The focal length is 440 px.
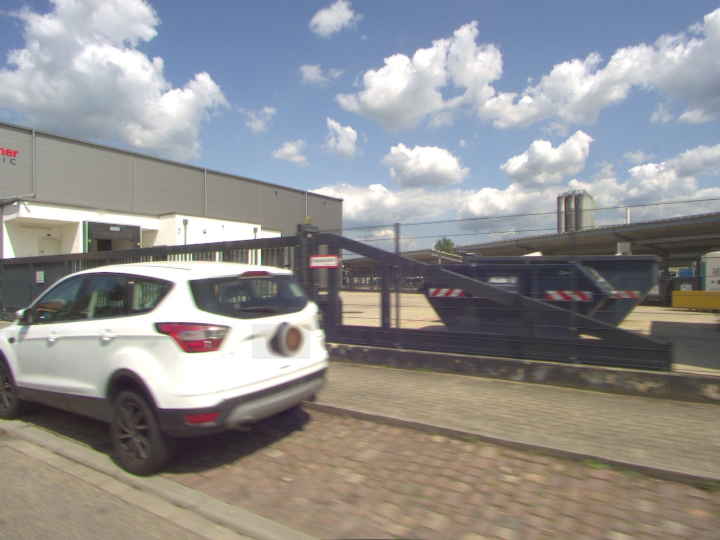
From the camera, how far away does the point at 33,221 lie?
91.0 ft

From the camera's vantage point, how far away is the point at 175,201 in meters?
35.9

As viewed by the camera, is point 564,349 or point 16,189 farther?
point 16,189

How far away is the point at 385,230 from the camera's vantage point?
272 inches

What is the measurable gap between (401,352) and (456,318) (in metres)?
1.01

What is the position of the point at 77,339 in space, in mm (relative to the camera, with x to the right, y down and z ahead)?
(-2571, 608, 4090)

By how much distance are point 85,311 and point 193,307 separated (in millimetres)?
1530

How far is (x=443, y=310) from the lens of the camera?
629 cm

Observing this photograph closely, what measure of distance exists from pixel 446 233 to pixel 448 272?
0.57m

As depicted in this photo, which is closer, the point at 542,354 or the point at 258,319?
the point at 258,319

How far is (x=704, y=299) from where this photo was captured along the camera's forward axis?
16070 mm

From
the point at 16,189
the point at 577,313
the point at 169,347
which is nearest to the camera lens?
the point at 169,347

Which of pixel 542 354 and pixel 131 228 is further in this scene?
pixel 131 228

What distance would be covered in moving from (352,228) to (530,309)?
117 inches

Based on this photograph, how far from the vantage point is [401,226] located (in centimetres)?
675

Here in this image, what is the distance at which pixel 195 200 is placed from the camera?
1468 inches

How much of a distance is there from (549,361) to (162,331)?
15.5ft

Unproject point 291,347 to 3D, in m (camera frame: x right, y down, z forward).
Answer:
(-0.64, 0.70, 4.16)

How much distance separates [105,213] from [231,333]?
2985 cm

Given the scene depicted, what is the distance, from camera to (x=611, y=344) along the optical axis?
5.48 metres

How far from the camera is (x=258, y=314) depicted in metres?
3.75

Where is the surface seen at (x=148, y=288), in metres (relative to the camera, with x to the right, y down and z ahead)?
(-1.79, 0.15, 3.80)

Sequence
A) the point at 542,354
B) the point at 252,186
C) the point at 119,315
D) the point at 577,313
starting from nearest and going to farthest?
the point at 119,315
the point at 577,313
the point at 542,354
the point at 252,186
